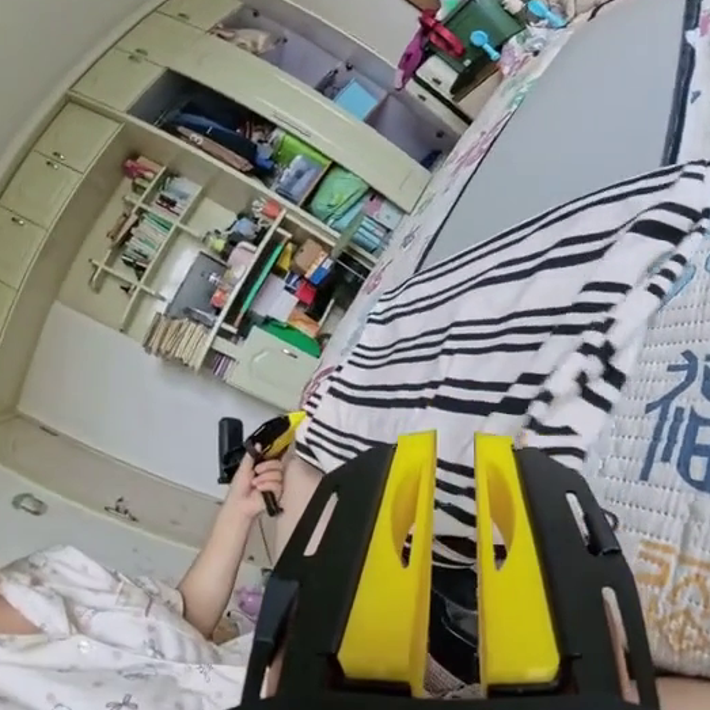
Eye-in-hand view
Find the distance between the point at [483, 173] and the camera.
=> 2.4 feet
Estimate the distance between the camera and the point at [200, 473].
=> 10.4 feet
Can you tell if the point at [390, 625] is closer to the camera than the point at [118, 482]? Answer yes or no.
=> Yes
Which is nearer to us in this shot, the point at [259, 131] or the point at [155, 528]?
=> The point at [155, 528]
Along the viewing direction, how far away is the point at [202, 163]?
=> 8.8 feet
